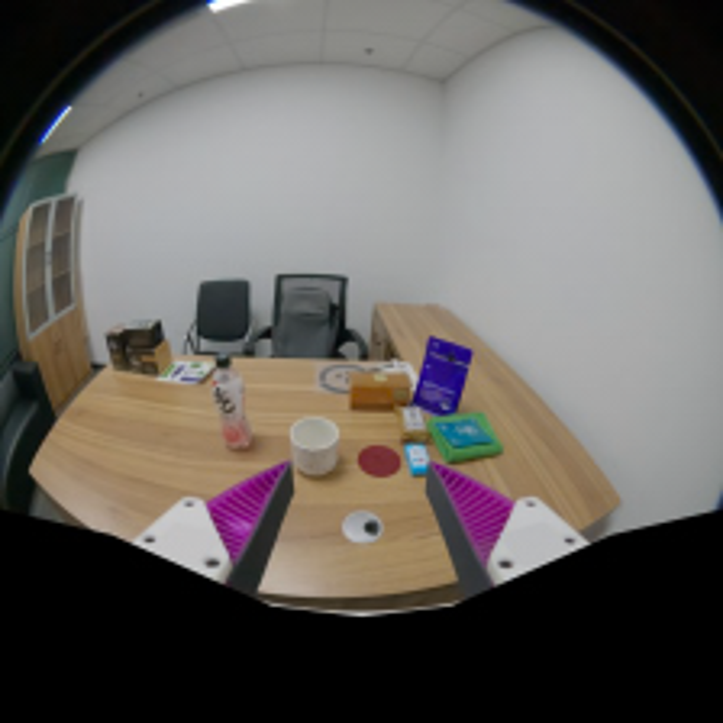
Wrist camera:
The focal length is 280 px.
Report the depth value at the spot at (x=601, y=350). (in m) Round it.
0.59 m
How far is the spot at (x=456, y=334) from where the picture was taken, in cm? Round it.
129 cm
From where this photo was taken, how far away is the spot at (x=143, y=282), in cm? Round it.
164 cm
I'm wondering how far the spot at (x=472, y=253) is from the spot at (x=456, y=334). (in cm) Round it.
46 cm
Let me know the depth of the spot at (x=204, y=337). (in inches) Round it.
64 in
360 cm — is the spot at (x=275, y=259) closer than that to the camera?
yep
